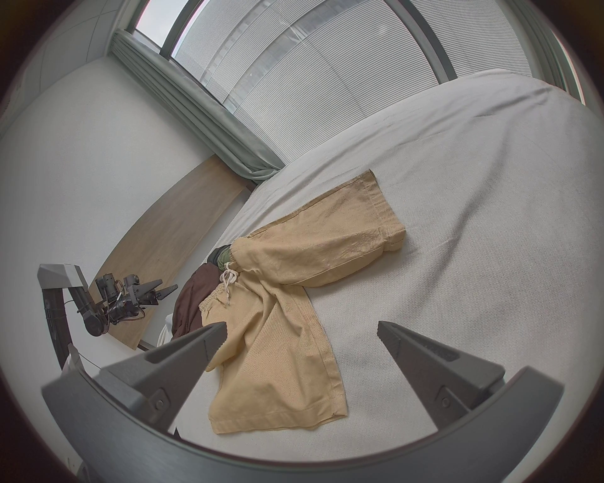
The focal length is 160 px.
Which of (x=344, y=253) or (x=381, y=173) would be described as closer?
(x=344, y=253)

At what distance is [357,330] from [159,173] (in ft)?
4.525

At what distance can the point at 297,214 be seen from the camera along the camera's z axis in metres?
0.441

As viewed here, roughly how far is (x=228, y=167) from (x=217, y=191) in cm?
27.3

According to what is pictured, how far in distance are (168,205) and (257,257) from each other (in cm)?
97.9

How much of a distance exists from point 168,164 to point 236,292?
1176 mm

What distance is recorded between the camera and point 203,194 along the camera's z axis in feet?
3.416

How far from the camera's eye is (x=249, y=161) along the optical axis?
117.8 centimetres

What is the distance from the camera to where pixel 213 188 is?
43.53 inches

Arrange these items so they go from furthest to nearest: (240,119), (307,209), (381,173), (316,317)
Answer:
(240,119) → (307,209) → (381,173) → (316,317)

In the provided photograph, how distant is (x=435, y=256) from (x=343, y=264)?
105mm

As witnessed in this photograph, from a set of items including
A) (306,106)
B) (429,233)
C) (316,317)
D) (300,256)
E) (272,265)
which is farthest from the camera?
(306,106)

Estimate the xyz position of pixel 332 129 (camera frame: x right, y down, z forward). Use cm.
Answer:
(21.6, -79.1, 99.6)

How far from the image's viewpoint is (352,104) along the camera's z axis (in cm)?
83.2

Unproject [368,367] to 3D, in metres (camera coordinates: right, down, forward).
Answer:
(0.063, 0.118, 0.123)

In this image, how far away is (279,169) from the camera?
1262 mm

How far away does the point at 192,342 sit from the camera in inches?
2.27

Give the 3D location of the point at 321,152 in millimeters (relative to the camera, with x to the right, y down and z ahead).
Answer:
(100, -463, 785)

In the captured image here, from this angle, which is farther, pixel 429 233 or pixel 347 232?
pixel 347 232

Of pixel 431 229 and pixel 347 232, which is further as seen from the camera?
pixel 347 232

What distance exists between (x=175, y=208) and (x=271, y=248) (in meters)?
0.998

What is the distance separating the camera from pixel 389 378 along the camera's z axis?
0.345ft

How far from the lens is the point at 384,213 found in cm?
22.8
